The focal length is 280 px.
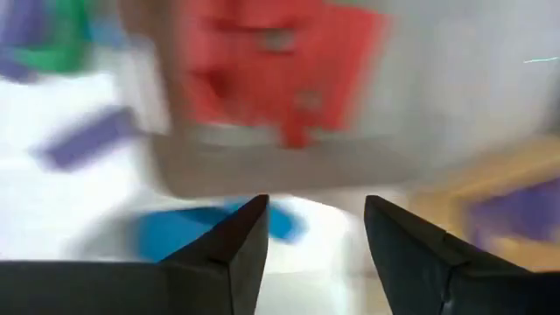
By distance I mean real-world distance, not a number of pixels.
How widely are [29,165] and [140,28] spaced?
0.541 feet

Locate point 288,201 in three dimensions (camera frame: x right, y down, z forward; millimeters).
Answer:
(6, 40, 277)

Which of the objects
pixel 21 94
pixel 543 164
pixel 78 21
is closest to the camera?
pixel 78 21

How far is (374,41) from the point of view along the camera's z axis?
21.3cm

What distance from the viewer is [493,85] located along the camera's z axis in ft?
0.79

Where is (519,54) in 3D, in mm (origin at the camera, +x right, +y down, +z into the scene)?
(196, -88, 232)

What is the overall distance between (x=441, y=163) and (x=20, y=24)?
1.155 feet

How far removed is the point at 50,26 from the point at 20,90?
0.07 metres

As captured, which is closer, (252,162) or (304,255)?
(252,162)

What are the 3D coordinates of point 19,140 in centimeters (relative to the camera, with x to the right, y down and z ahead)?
(-22.3, -1.7, 23.8)

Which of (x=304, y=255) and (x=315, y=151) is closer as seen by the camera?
(x=315, y=151)

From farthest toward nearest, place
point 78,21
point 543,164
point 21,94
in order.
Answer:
point 543,164, point 21,94, point 78,21

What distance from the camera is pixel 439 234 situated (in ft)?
0.24

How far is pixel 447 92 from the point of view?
0.24m

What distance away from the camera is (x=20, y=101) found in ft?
0.74

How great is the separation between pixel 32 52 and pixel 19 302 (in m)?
0.23

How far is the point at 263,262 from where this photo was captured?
0.303ft

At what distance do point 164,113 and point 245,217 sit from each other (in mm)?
183

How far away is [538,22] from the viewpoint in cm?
22.4

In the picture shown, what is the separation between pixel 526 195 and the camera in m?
0.28

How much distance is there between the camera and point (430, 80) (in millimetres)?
235

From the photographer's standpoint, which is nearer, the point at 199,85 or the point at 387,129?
the point at 199,85

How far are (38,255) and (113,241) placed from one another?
83 millimetres
